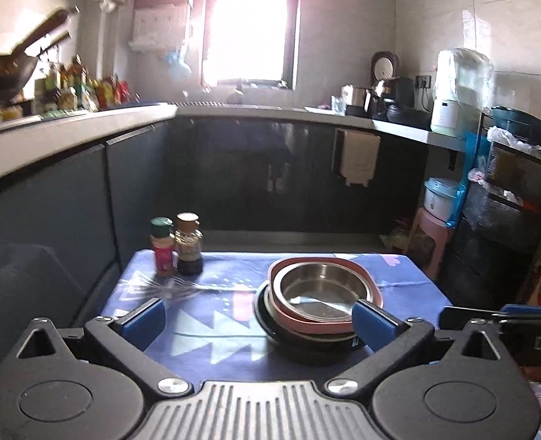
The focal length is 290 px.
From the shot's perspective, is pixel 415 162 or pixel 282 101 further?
pixel 282 101

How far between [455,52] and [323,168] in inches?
36.27

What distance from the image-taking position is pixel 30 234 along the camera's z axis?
33.5 centimetres

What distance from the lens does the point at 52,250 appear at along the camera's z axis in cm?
40.1

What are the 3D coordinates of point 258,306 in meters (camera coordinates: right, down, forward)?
(-0.015, 0.107, 0.350)

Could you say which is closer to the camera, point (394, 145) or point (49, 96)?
point (49, 96)

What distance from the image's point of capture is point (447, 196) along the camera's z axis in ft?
3.390

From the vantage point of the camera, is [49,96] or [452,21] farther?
[452,21]

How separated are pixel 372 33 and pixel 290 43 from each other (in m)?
0.631

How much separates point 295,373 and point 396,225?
1.266 metres

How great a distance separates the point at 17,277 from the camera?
297mm

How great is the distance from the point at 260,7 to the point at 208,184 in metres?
1.371

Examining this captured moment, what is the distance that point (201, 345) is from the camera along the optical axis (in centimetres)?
34.2

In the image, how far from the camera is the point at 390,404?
51 millimetres

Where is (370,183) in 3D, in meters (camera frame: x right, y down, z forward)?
(0.557, -0.205, 1.554)

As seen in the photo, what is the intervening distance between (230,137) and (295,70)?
827 millimetres

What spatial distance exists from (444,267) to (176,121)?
139.8 centimetres

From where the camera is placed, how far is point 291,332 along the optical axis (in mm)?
307

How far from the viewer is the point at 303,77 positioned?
6.042 feet

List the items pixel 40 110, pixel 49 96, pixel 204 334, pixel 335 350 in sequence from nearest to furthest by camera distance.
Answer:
1. pixel 335 350
2. pixel 204 334
3. pixel 40 110
4. pixel 49 96

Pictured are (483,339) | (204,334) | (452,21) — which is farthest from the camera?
(452,21)

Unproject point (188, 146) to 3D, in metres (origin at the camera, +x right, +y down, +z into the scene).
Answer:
(-0.408, -0.375, 1.395)

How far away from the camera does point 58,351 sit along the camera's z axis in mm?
60
